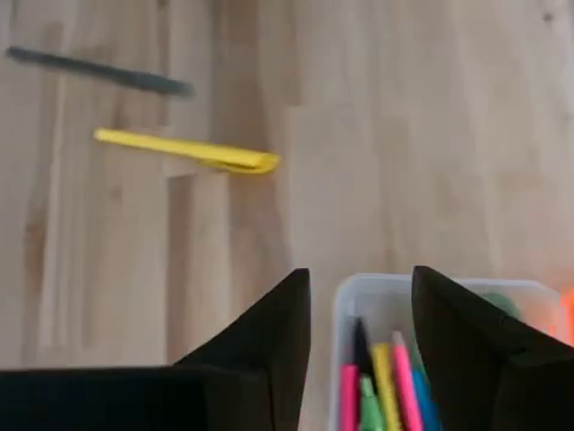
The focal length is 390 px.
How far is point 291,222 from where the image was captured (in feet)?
0.882

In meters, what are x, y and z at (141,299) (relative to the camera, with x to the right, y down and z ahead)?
(-0.097, 0.057, 0.271)

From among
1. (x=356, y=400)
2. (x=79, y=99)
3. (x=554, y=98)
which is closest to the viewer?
(x=356, y=400)

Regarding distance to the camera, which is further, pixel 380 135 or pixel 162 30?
pixel 162 30

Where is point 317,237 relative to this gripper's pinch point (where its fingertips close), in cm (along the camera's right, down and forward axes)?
(0.1, -0.3, 15.7)

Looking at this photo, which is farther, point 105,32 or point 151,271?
point 105,32

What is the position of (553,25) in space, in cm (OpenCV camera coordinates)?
(20.1, -14.3, 27.2)

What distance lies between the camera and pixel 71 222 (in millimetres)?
287

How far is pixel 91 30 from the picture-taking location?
0.316 metres

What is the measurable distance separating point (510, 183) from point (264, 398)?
0.850 feet

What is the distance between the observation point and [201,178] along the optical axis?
11.12 inches

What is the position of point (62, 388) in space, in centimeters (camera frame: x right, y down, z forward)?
(-2.0, 1.6, 3.7)

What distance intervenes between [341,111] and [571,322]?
205mm

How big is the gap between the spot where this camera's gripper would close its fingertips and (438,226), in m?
0.170

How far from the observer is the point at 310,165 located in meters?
0.275

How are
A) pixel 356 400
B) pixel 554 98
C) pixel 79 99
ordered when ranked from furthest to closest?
1. pixel 79 99
2. pixel 554 98
3. pixel 356 400

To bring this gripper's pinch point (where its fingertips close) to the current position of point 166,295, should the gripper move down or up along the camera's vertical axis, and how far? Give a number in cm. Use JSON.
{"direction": "down", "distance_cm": 3.5}

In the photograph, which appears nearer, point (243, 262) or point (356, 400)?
point (356, 400)

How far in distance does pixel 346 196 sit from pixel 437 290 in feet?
0.612

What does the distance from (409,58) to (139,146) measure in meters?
0.208

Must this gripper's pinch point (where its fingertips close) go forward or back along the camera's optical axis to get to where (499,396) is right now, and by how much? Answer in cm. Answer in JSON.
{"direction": "back", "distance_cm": 5.0}

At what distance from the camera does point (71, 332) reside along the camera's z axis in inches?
10.71

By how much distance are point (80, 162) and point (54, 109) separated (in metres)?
0.049

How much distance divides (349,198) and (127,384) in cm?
24.0

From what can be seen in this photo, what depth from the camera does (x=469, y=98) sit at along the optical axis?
27.0cm

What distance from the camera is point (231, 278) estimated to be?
26.6 centimetres

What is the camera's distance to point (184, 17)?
0.309 m
